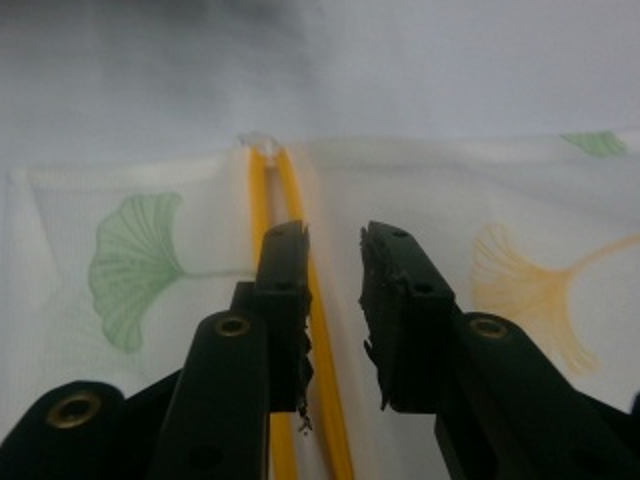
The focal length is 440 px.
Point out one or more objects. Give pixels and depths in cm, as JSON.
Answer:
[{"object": "yellow zip strip", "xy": [325, 367], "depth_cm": 13.9}]

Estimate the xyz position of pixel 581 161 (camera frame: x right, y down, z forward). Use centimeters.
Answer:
(11.1, -3.4, 19.2)

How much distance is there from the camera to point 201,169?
0.165 meters

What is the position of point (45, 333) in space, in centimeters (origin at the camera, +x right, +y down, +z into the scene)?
(-8.9, 3.0, 13.5)

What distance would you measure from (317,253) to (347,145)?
0.051m

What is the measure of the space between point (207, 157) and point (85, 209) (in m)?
0.049

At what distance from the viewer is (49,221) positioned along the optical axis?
0.147 meters

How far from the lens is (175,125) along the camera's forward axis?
0.170m

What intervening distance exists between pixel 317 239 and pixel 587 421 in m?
0.116

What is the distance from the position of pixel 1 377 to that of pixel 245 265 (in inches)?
3.31

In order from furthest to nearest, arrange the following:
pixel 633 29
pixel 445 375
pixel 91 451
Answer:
1. pixel 633 29
2. pixel 445 375
3. pixel 91 451

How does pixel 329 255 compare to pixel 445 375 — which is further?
pixel 329 255

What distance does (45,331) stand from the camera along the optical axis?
5.31 inches

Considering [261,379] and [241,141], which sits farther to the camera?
[241,141]

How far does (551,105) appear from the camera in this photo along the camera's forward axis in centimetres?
20.8

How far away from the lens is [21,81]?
0.165 metres

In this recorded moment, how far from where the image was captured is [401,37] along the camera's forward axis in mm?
208

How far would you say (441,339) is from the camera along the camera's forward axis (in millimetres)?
76
